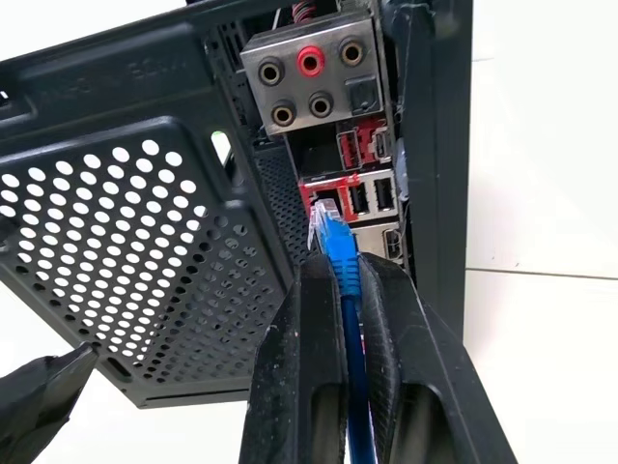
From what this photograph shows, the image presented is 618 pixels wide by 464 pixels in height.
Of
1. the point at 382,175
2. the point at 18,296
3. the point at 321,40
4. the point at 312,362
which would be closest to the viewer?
the point at 312,362

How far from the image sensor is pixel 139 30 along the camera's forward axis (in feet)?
0.327

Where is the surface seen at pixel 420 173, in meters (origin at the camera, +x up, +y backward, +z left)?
(0.019, -0.122, -0.037)

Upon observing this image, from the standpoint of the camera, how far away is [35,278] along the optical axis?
158mm

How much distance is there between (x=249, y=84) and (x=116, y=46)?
0.120 ft

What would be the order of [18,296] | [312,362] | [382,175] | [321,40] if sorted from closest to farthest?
[312,362] < [321,40] < [382,175] < [18,296]

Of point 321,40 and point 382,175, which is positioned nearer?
point 321,40

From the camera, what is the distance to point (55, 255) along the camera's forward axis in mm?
150

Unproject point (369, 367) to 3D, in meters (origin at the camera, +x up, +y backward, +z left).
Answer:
(-0.026, -0.072, -0.012)

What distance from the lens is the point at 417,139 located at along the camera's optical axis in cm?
11.5

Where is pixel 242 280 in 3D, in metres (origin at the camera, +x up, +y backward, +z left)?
(-0.020, -0.156, 0.025)

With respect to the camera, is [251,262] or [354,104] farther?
[251,262]

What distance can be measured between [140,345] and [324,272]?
0.476 ft

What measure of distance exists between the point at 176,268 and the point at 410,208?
0.093 metres

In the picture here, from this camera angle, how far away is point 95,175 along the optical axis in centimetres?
12.5

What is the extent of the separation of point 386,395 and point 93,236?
4.99 inches

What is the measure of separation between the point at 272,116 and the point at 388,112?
34mm

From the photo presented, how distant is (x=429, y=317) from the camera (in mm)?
68

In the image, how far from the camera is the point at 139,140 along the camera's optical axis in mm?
117

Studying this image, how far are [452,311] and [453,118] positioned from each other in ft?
0.287

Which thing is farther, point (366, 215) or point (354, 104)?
point (366, 215)

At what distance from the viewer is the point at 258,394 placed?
0.059m

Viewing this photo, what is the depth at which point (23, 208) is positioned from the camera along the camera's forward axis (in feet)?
0.446
